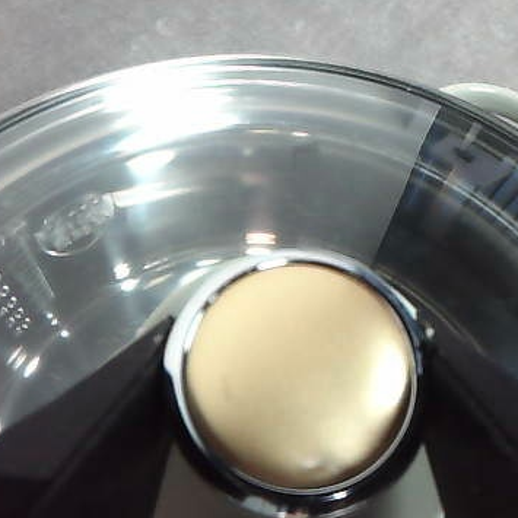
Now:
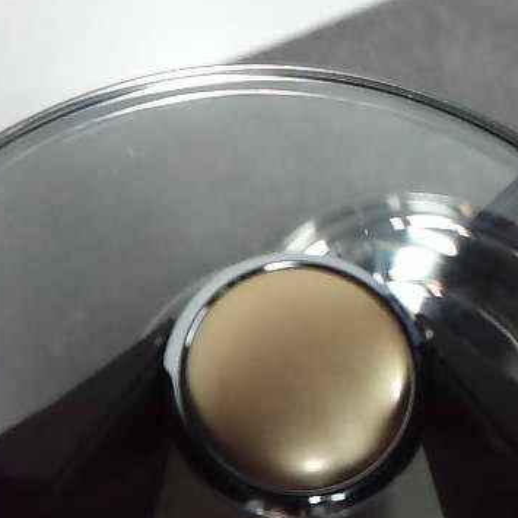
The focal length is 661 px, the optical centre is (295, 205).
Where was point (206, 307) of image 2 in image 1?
moved
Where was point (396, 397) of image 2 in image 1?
moved
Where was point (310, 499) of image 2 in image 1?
moved
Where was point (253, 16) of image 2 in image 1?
out of view
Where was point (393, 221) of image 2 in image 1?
out of view
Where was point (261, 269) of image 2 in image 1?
moved
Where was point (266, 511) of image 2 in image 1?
moved
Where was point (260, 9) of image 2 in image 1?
out of view
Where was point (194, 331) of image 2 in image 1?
moved
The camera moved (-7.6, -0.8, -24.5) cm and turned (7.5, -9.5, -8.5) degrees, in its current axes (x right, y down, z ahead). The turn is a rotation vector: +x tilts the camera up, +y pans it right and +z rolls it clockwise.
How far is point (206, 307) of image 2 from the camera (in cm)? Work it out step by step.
Match in image 1: it moved, so can't triangulate
Estimated depth: about 11.1 cm
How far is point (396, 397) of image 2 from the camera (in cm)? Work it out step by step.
Match in image 1: it moved, so can't triangulate
Estimated depth: about 10.2 cm
